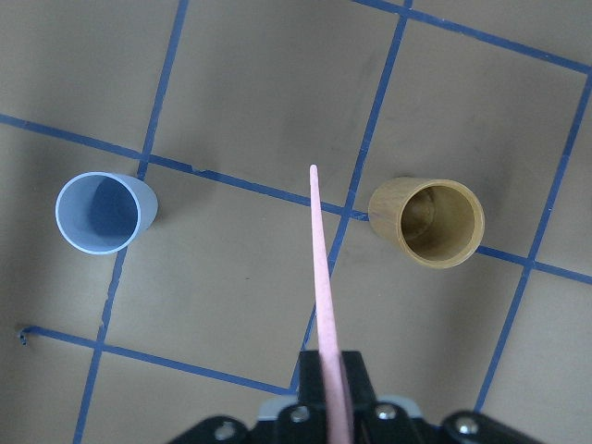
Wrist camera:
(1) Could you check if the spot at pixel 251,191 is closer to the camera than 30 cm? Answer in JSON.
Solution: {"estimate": false}
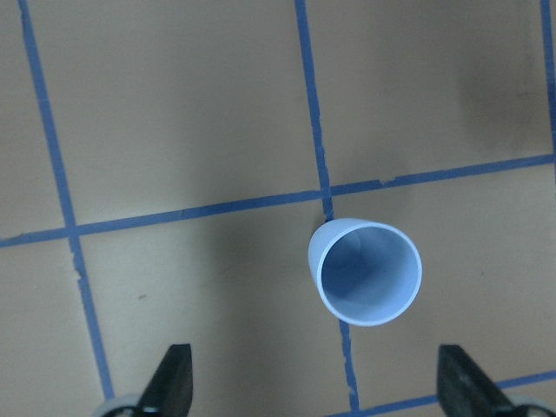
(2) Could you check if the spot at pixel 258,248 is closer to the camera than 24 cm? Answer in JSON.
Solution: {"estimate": false}
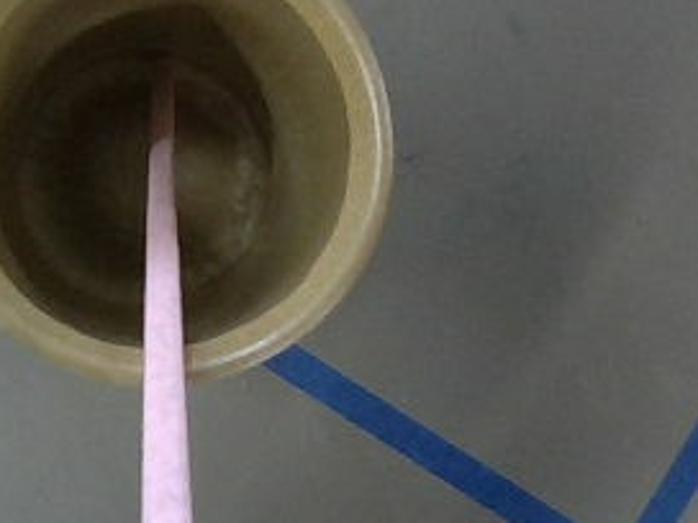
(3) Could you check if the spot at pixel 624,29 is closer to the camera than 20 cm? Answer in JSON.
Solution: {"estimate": false}
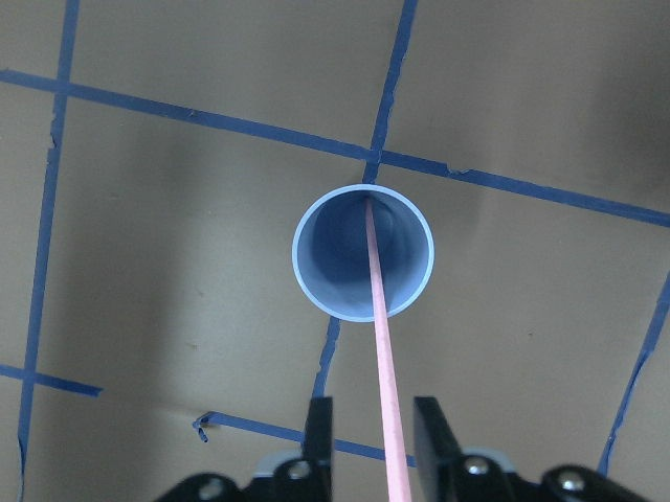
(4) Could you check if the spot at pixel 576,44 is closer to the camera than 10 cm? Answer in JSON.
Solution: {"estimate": false}
